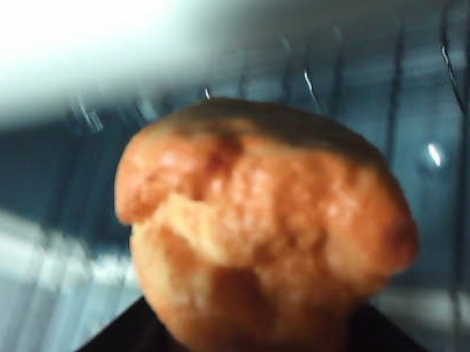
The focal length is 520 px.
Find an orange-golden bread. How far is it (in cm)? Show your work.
Position in the image: (262, 241)
Opposite edges: (125, 150), (362, 302)
Size in pixels = √((362 − 125)² + (302 − 150)²) = 282 px
True size ≈ 4.6 cm
Depth = focal length × true size / size in pixels = 520 × 4.6 / 282 = 8.5 cm
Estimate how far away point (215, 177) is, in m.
0.080
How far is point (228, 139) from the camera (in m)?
0.084
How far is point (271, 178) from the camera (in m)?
0.079
